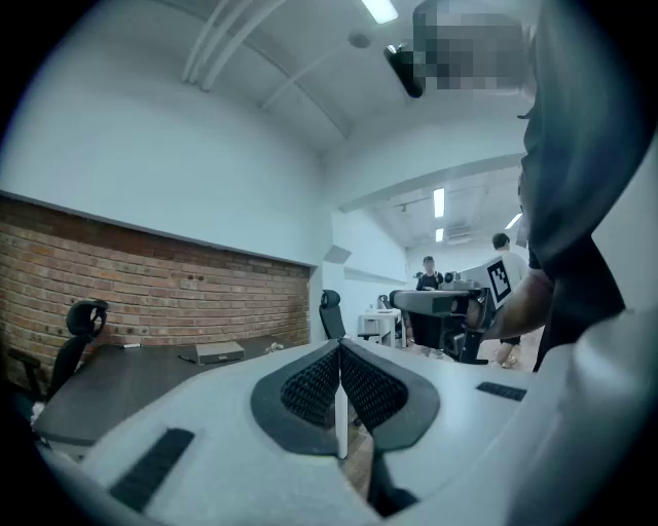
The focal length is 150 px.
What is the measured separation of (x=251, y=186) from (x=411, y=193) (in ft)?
10.12

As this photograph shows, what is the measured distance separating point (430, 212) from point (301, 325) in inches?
164.34

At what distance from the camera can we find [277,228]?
50.40 inches

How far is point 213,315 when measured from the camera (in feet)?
2.86

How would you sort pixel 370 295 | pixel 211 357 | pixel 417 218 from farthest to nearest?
pixel 417 218, pixel 370 295, pixel 211 357

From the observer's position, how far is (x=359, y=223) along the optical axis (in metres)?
2.76

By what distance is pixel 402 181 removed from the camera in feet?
4.22

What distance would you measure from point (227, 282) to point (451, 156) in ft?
6.93

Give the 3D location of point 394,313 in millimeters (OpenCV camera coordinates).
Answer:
(1007, 828, 2330)

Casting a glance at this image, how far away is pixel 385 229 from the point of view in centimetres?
413.2

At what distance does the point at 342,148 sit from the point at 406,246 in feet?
16.67

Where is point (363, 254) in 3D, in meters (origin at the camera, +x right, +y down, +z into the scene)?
(0.559, -0.146, 2.689)

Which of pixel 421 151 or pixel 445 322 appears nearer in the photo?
pixel 445 322

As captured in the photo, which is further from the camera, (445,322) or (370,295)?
(370,295)

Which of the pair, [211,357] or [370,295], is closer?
[211,357]

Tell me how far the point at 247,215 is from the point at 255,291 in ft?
1.97

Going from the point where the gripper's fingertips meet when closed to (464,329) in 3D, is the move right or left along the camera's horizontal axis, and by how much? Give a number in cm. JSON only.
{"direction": "right", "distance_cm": 19.2}

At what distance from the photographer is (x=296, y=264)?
1.58 metres

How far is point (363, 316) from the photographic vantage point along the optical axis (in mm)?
2433

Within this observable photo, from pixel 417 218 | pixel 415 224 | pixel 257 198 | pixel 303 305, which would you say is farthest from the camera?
pixel 415 224

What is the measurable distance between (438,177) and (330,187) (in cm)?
120.1

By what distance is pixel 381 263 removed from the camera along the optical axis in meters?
3.46

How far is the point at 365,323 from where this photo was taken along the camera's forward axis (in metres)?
2.44

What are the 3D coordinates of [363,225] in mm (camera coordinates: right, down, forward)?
(610, -713, 2898)

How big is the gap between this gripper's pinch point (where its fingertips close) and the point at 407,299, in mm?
126

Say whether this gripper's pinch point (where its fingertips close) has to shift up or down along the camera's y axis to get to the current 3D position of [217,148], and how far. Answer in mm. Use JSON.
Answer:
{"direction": "up", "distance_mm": 920}

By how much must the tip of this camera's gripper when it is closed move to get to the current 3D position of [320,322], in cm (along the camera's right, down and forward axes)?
(-12.6, 56.5, 143.2)
